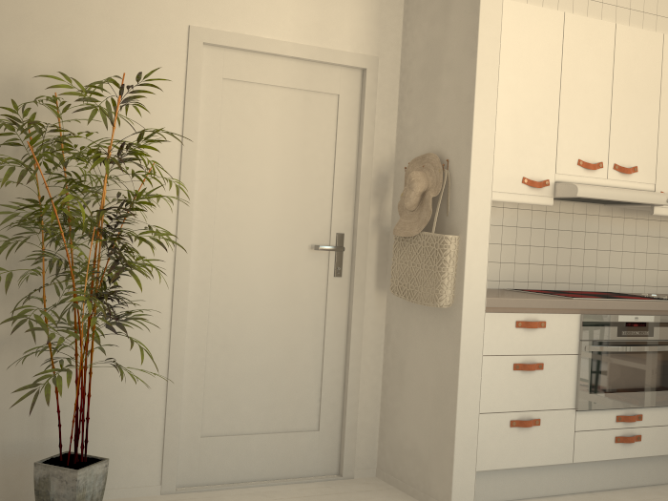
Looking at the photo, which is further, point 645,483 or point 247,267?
point 645,483

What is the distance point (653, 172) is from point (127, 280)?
2.77 metres

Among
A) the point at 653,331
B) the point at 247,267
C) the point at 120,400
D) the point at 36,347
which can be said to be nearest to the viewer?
the point at 36,347

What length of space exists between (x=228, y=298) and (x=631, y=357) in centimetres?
196

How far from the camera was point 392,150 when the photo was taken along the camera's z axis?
413 centimetres

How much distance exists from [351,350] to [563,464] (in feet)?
3.69

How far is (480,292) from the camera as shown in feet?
12.0

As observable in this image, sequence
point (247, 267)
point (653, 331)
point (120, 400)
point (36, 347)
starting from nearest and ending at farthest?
1. point (36, 347)
2. point (120, 400)
3. point (247, 267)
4. point (653, 331)

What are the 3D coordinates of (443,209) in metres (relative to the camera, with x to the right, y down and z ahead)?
(0.48, -0.18, 3.77)

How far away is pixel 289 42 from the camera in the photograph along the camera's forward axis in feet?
12.6

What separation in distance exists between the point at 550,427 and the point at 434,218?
1124 millimetres

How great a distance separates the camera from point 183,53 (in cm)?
362

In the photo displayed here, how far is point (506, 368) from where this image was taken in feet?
12.5

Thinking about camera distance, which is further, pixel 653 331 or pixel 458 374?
pixel 653 331

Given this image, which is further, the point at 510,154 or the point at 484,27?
the point at 510,154

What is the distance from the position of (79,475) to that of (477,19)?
7.94ft

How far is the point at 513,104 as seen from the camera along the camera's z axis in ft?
13.3

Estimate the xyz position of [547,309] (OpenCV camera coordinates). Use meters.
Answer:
(0.97, 0.27, 3.91)

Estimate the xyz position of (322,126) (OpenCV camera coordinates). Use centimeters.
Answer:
(-6, -59, 399)

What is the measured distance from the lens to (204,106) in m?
3.70

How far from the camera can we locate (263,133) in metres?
3.85

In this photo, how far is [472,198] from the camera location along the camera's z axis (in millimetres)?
3617

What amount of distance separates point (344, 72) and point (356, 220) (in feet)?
2.34
